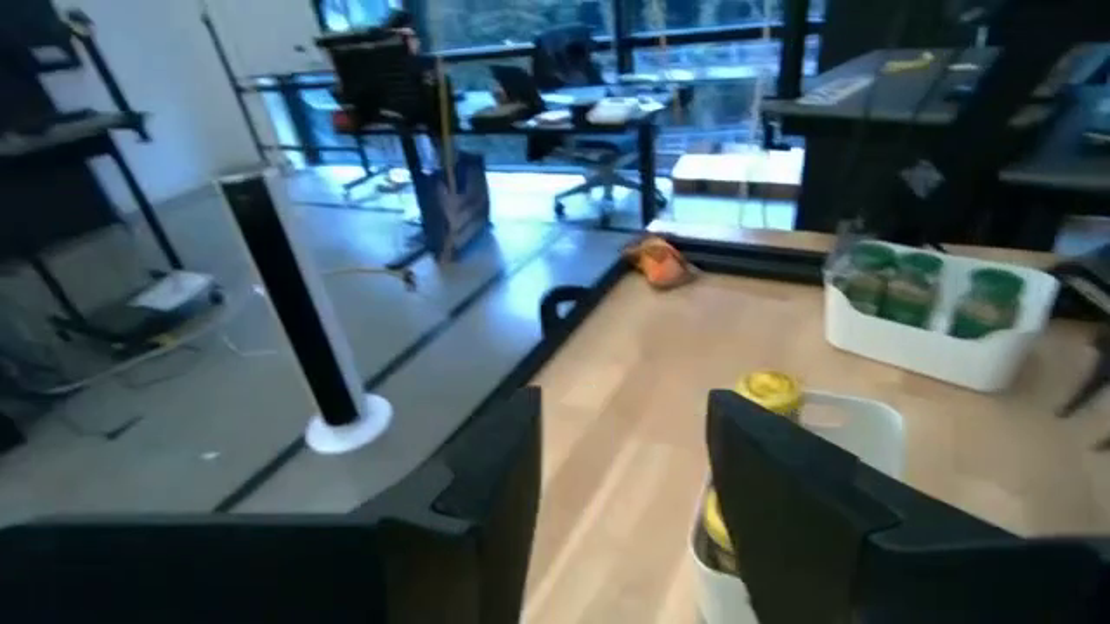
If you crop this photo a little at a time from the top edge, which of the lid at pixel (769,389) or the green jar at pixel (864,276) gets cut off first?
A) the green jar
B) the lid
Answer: A
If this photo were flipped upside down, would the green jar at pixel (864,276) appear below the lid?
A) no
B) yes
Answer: B
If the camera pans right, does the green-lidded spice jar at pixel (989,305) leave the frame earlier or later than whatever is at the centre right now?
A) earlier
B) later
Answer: B
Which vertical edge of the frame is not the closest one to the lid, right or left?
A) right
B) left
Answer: B
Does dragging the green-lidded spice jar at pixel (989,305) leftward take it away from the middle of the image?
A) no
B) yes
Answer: A
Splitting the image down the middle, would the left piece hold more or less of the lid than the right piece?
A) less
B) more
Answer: A
